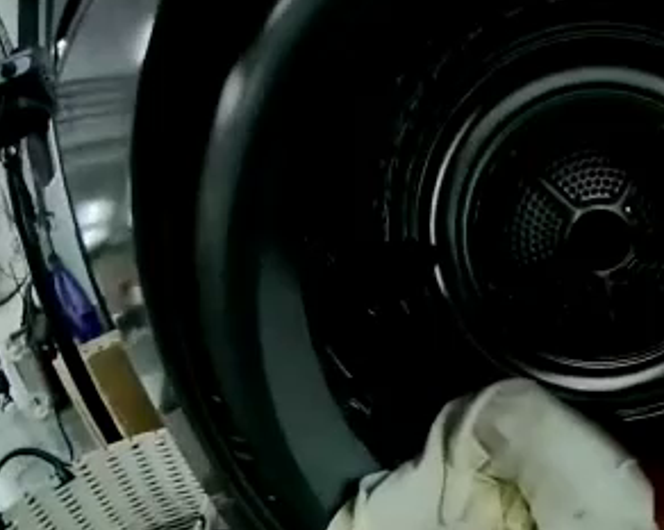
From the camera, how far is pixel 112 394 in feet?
2.634

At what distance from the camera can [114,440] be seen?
24.63 inches

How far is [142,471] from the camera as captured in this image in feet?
1.302

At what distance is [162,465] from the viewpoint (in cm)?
40.0

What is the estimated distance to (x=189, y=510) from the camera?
15.40 inches
